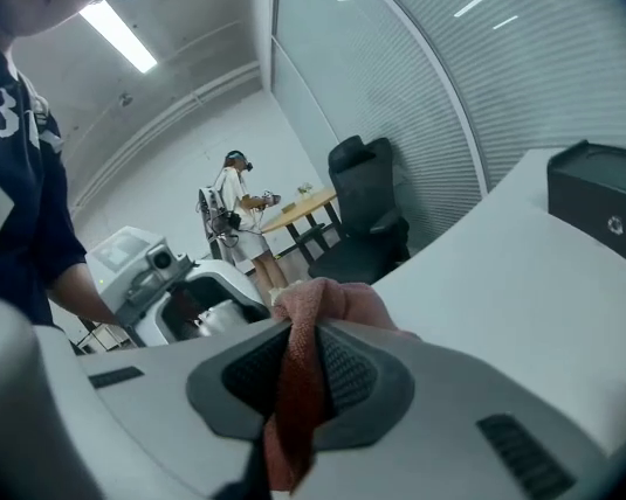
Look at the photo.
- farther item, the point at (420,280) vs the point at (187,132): the point at (187,132)
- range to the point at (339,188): 1.25 m
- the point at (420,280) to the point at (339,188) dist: 1.13 m
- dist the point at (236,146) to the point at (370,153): 2.27 m
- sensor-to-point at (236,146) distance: 2.31 m
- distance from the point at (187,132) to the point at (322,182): 2.40 m
